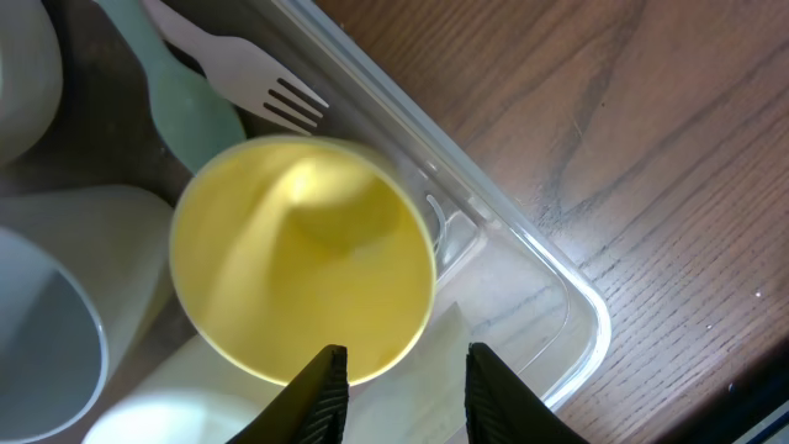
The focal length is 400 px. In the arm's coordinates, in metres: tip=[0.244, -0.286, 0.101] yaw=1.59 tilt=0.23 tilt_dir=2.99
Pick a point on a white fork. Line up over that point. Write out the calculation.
White fork: pixel (248, 75)
Where the gripper would land: (387, 240)
Offset right in the image ≈ -0.065 m
Offset up in the image ≈ 0.078 m
Image right, in the arm's axes = (cos(yaw), sin(yaw)) = (cos(1.59), sin(1.59)) = (-0.019, 1.000)
Image up, in the arm's axes = (-sin(yaw), cos(yaw)) = (-1.000, -0.019)
Move = offset right · image right + offset up · image up = -0.065 · (-0.019, 1.000) + 0.078 · (-1.000, -0.019) = (-0.077, -0.066) m
Goal = tip + move = (0.244, -0.286) + (-0.077, -0.066) = (0.167, -0.352) m
Length of the move = √((-0.077)² + (-0.066)²) = 0.101 m
Lined up to begin with (within 0.02 m)? 0.101 ≥ 0.02, so no
